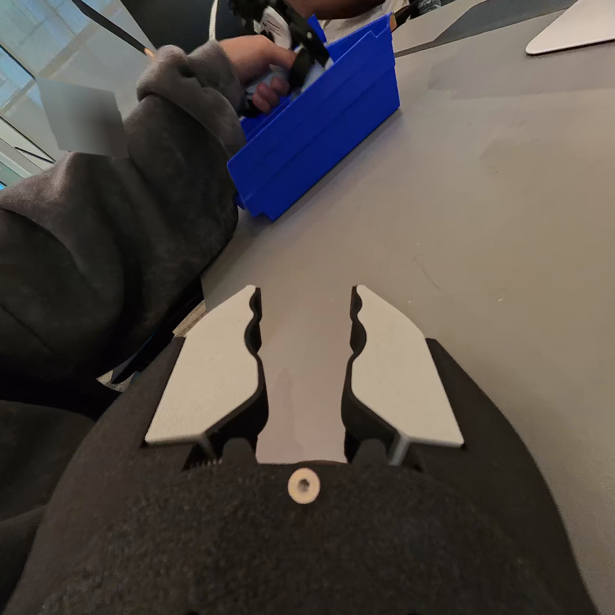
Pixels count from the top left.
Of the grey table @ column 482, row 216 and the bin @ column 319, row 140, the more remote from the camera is the bin.
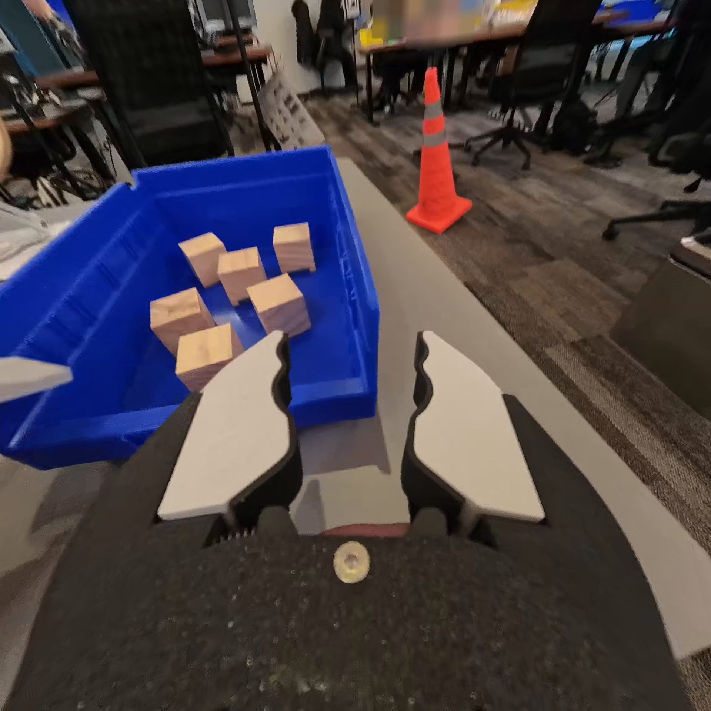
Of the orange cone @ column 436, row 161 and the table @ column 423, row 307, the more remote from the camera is the orange cone.
